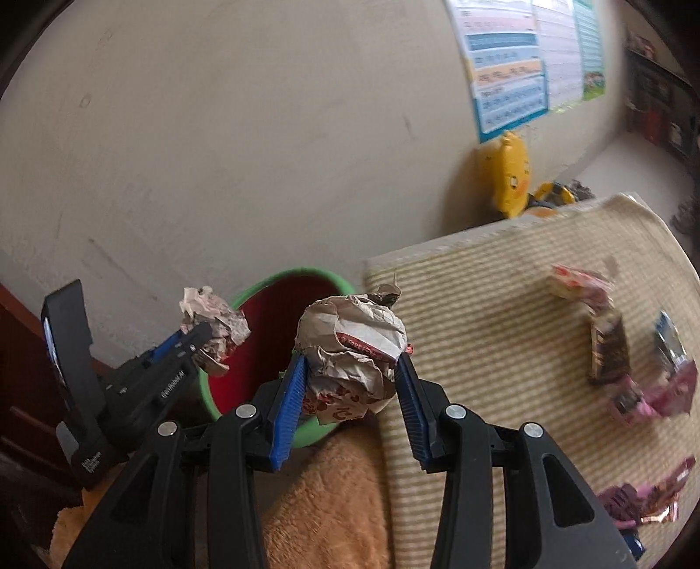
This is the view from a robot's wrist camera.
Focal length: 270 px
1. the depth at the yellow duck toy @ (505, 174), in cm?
51.6
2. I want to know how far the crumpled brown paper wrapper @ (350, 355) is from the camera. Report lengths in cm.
11.1
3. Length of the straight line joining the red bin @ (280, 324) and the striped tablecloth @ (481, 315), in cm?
31.3
